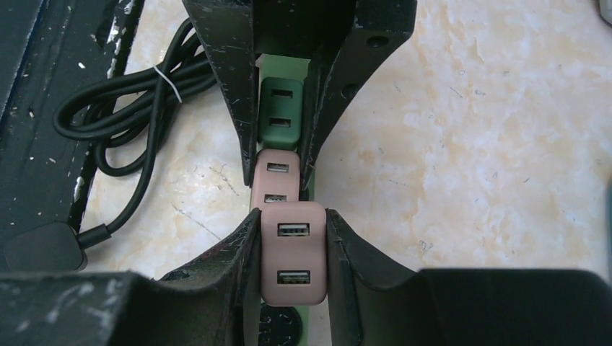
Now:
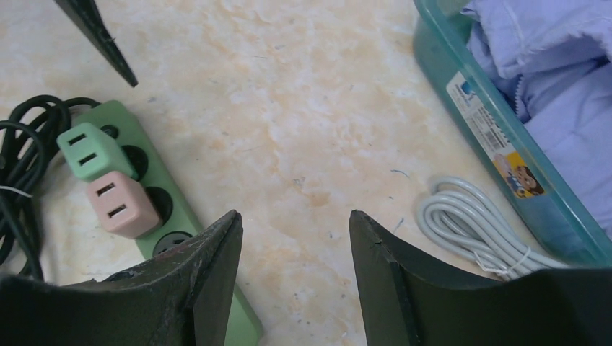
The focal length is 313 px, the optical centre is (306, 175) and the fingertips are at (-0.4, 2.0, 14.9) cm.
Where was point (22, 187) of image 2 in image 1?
[180, 90]
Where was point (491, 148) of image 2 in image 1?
out of view
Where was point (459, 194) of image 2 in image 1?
out of view
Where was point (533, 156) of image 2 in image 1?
out of view
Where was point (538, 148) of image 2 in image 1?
out of view
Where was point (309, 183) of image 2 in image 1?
[434, 254]
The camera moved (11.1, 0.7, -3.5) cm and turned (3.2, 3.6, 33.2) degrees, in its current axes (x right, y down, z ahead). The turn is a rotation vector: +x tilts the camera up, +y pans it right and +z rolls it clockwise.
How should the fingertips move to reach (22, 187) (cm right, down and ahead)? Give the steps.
In image 1: (180, 90)
Lens distortion: small
With the camera's turn undone = (180, 90) rotated by (-3.2, -3.6, -33.2) degrees = (136, 195)
Shift in x = 136 - 22 = 114 px
Pixels from centre = 136 - 306 = -170 px
Depth = (focal length × move right - pixels from centre × move ahead) / shift = (313 × 11.1 - (-170) × (-3.5)) / 114 = (3474.3 - 595) / 114 = 2879.3 / 114 = 25.3 cm
Right of the camera ≈ -23.3 cm
Down from the camera ≈ 1.0 cm
From the fingertips = (right, down, depth) - fingertips = (-23.3, 1.0, 25.3) - (-0.4, 2.0, 14.9) = (-22.9, -1.0, 10.4) cm
Would closing now pinch that exact spot? no
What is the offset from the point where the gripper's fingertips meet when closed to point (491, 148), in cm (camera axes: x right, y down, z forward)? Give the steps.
In image 1: out of view, so can't triangulate
Depth by eye ≈ 28.2 cm
Right of the camera = (x - centre x) × depth / focal length = (491 - 306) × 28.2 / 313 = 16.7 cm
Down from the camera = (y - centre y) × depth / focal length = (148 - 175) × 28.2 / 313 = -2.4 cm
From the fingertips = (right, down, depth) - fingertips = (16.7, -2.4, 28.2) - (-0.4, 2.0, 14.9) = (17.1, -4.4, 13.3) cm
Would closing now pinch that exact spot? no
